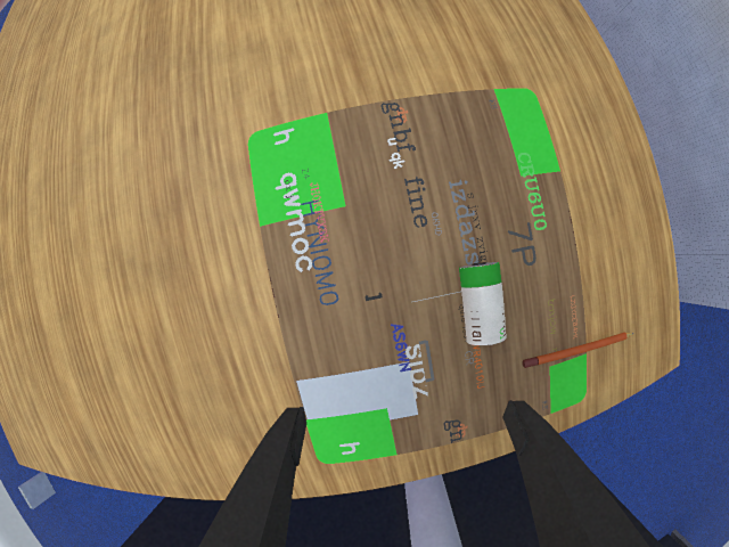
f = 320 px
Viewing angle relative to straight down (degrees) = 3
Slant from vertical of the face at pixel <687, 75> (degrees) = 0
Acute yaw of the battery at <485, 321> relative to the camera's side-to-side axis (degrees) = 82
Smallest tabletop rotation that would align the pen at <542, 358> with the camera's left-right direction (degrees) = 8
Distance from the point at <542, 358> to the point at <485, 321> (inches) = 3
